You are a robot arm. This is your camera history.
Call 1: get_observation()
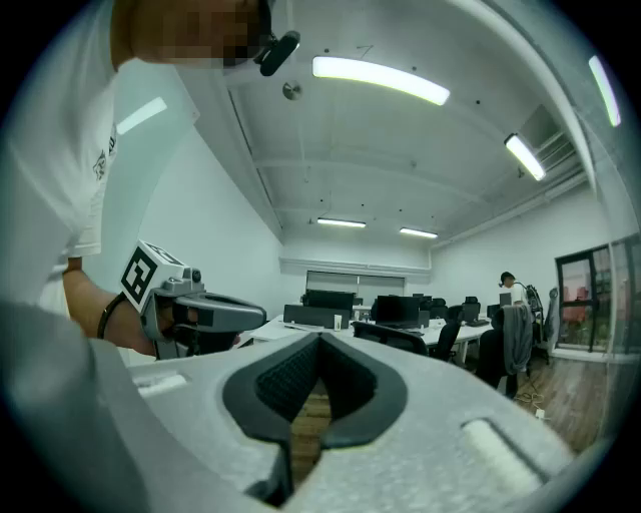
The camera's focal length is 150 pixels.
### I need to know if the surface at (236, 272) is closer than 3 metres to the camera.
Yes.

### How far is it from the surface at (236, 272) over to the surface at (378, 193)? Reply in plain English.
It's about 3.6 metres.

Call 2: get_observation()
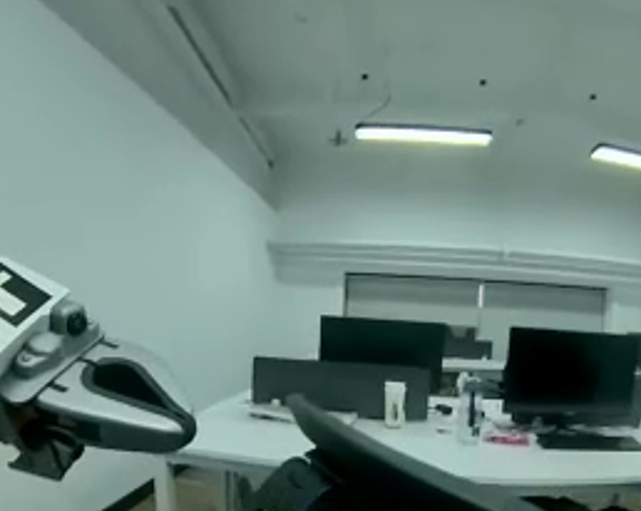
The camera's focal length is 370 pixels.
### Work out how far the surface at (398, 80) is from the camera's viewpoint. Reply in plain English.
3.6 metres or so.

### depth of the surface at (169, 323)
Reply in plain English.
That's 2.6 metres.

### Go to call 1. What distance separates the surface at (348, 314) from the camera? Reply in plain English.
The depth is 1.9 metres.

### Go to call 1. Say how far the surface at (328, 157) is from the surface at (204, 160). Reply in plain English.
Just about 2.1 metres.

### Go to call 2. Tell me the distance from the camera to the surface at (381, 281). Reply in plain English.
It's roughly 5.1 metres from the lens.

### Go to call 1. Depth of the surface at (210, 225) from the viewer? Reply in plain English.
Looks like 1.6 metres.

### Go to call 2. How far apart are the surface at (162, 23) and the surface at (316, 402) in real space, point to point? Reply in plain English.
That's roughly 3.0 metres.

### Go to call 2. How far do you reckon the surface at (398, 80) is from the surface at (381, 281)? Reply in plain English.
They're about 2.6 metres apart.

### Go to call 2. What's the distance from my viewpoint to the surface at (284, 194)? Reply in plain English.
The camera is 5.2 metres from the surface at (284, 194).

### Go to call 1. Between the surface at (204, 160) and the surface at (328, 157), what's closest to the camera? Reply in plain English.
The surface at (204, 160), by the look of it.

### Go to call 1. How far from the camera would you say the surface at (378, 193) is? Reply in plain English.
3.5 metres from the camera.

